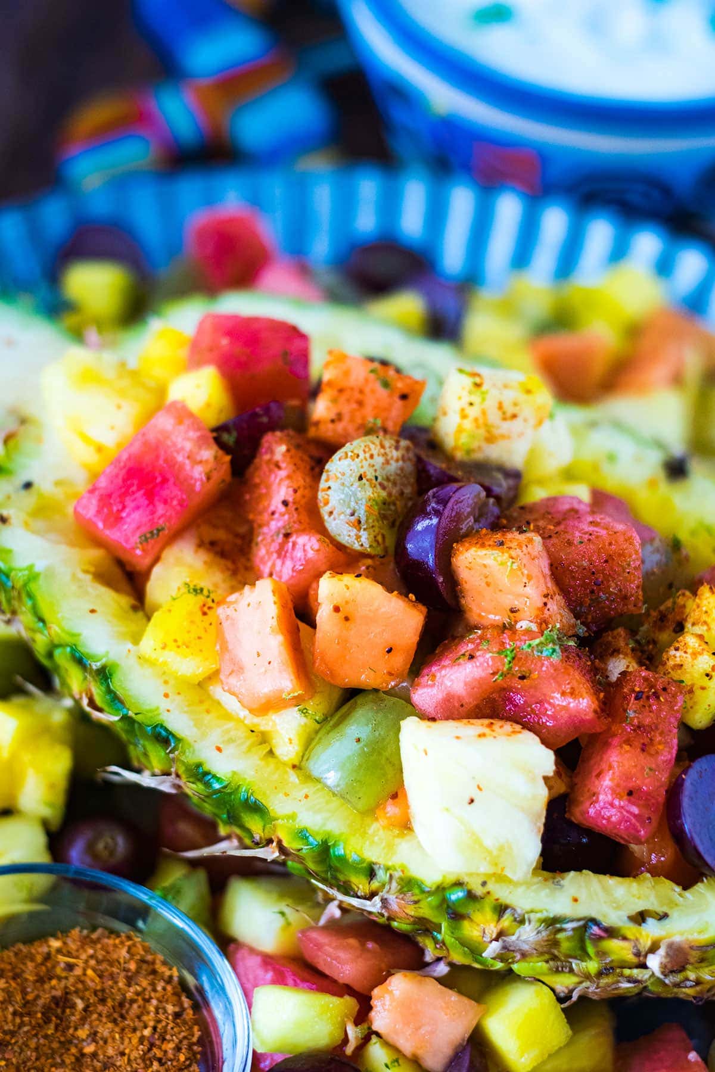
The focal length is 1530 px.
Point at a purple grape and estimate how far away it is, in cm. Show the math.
Pixel: (440, 538)
Edge pixels: (414, 593), (465, 483)
Size in pixels = sqrt((465 - 414)^2 + (593 - 483)^2) = 121 px
Real size: about 2.1 cm
Distance = focal length * real size / size in pixels = 1530 * 2.1 / 121 = 26.6 cm
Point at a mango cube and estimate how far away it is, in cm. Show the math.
Pixel: (183, 635)
Edge pixels: (176, 675), (194, 584)
Size in pixels = sqrt((194 - 176)^2 + (675 - 584)^2) = 93 px
Real size: about 1.6 cm
Distance = focal length * real size / size in pixels = 1530 * 1.6 / 93 = 26.3 cm
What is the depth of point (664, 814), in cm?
25.3
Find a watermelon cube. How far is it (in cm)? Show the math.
Pixel: (513, 684)
Edge pixels: (421, 669), (599, 697)
Size in pixels = sqrt((599 - 421)^2 + (697 - 669)^2) = 180 px
Real size: about 2.9 cm
Distance = focal length * real size / size in pixels = 1530 * 2.9 / 180 = 24.6 cm
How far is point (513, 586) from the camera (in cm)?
25.3
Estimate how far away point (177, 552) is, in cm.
27.7
